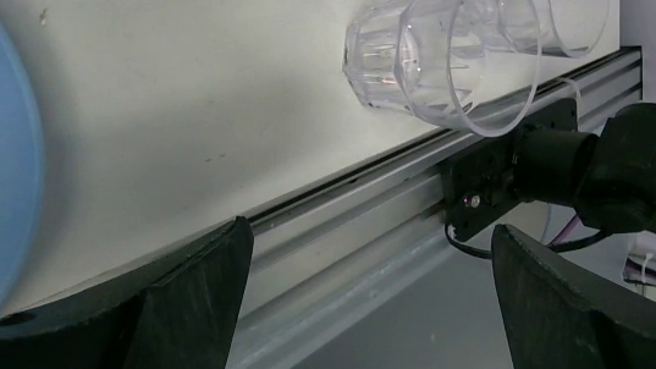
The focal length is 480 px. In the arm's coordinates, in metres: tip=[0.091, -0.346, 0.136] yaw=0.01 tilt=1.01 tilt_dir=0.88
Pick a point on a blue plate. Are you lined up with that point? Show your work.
Blue plate: at (20, 121)
Spot straight below the gripper: (195, 177)
Error right in the image ~ -0.071 m
Error up in the image ~ 0.032 m
Image right, in the arm's axes = (cos(yaw), sin(yaw)) = (cos(0.01), sin(0.01)) = (1.000, 0.010)
Image up, in the arm's axes = (-sin(yaw), cos(yaw)) = (-0.010, 1.000)
Move = error right * image right + error up * image up = -0.071 * (1.000, 0.010) + 0.032 * (-0.010, 1.000) = (-0.071, 0.031) m
New position = tip + move = (0.091, -0.346) + (-0.071, 0.031) = (0.020, -0.315) m
Distance to move = sqrt((-0.071)**2 + 0.031**2) = 0.077 m
Lined up (within 0.02 m)? 0.077 >= 0.02, so no
